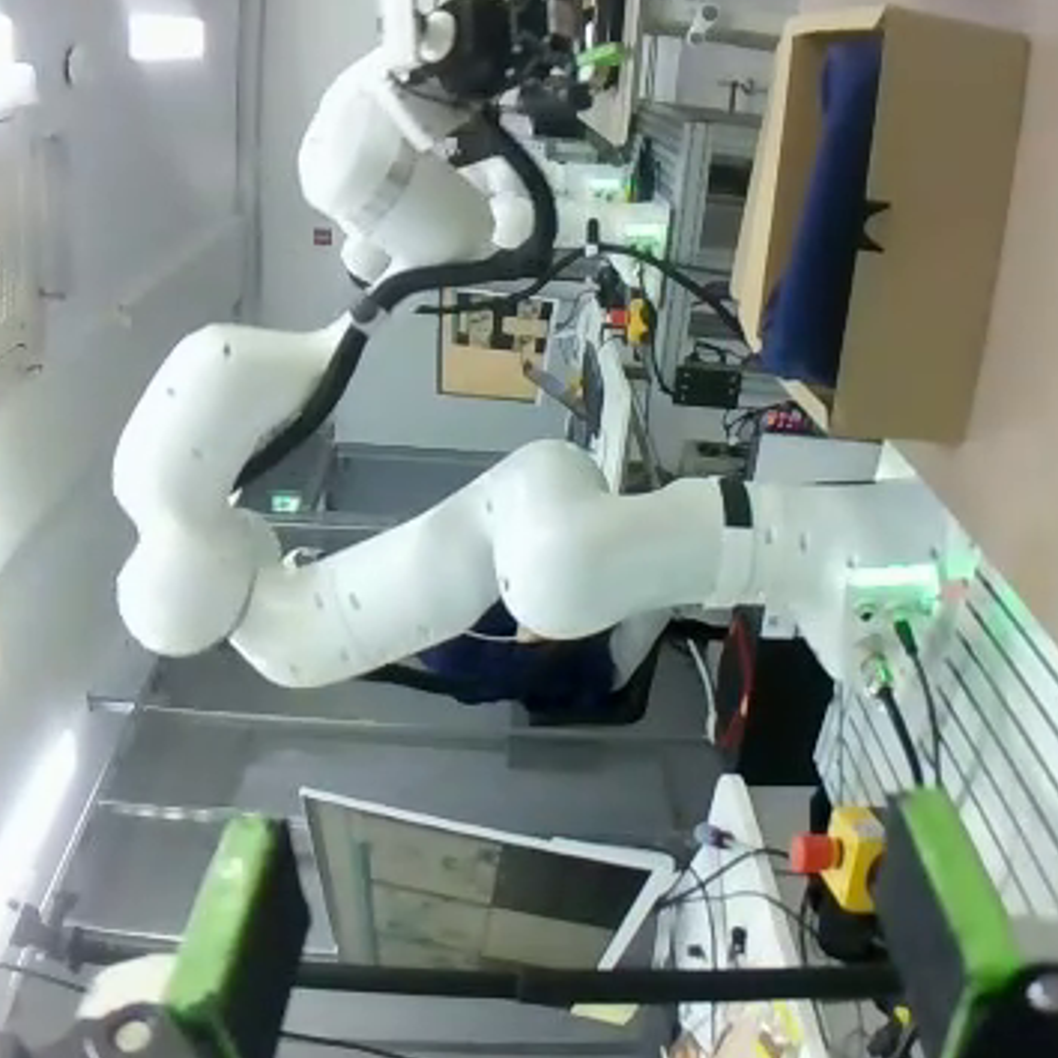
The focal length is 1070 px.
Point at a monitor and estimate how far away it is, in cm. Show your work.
Location: (485, 895)
Edges: (322, 874), (610, 940)
Size in pixels = √((610 − 322)² + (940 − 874)²) = 295 px
True size ≈ 31.1 cm
Distance = focal length × true size ÷ size in pixels = 1070 × 31.1 ÷ 295 = 112.8 cm
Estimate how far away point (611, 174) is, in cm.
266.6
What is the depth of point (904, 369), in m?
0.569
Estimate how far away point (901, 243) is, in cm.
53.9
